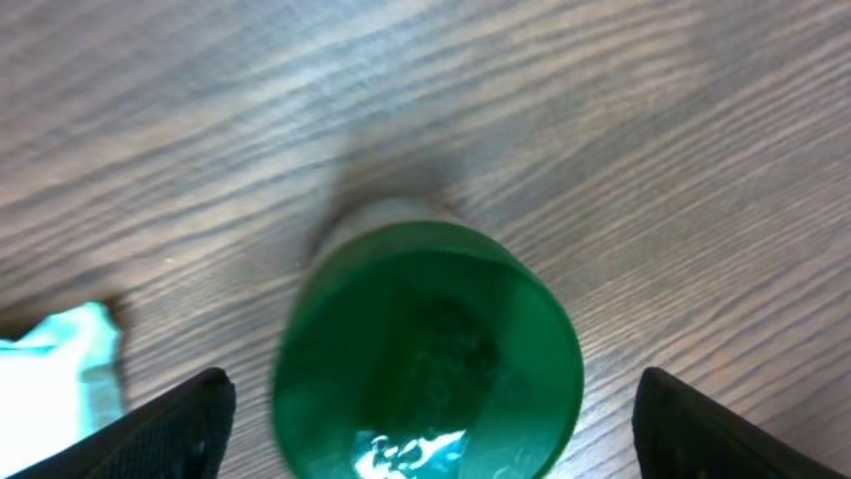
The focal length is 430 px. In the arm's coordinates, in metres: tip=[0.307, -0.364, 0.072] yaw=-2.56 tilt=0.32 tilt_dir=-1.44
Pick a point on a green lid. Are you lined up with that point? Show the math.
Green lid: pixel (430, 373)
Where the gripper would land: (423, 393)
Gap right in the image ≈ 0.000 m
Gap up in the image ≈ 0.009 m
Image right, in the arm's axes = (cos(yaw), sin(yaw)) = (cos(-2.56), sin(-2.56)) = (-0.836, -0.549)
Image up, in the arm's axes = (-sin(yaw), cos(yaw)) = (0.549, -0.836)
Move = gap right * image right + gap up * image up = 0.000 * (-0.836, -0.549) + 0.009 * (0.549, -0.836) = (0.005, -0.008) m
Goal = tip + move = (0.307, -0.364) + (0.005, -0.008) = (0.312, -0.372) m
Length of the move = sqrt(0.005^2 + (-0.008)^2) = 0.009 m
Lined up (within 0.02 m)? 0.009 < 0.02, so yes
